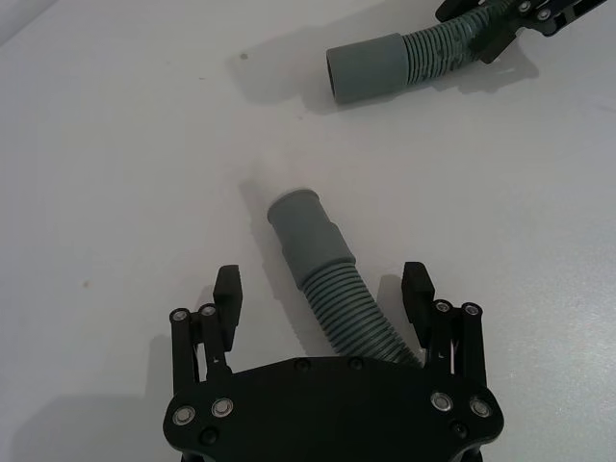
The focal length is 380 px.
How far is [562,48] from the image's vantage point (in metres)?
0.222

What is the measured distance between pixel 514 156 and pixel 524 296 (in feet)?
0.238

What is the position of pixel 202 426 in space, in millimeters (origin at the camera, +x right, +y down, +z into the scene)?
(-26, 48, 92)

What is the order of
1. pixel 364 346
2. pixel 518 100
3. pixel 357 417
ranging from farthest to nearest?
pixel 518 100
pixel 364 346
pixel 357 417

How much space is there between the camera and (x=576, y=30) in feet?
0.751

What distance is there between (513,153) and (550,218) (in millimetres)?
37

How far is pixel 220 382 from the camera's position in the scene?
0.336ft

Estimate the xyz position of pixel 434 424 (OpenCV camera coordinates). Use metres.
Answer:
(0.031, 0.047, 0.092)

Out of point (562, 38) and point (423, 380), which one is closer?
point (423, 380)

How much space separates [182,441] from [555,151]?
8.12 inches

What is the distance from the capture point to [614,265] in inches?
6.51

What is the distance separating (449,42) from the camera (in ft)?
0.608

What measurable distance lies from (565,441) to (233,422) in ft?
0.402

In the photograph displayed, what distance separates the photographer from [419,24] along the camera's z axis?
8.78 inches

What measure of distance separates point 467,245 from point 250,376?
4.43 inches

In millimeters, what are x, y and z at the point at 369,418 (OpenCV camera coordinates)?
(15, 46, 94)

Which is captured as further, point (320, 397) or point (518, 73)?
point (518, 73)

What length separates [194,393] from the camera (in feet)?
0.329

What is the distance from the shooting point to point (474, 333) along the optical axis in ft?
0.426

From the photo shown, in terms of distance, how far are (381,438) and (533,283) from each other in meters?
0.110

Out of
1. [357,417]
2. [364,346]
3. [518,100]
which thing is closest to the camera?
[357,417]

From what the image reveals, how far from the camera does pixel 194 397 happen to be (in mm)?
99

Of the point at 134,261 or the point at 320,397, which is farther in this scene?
the point at 134,261
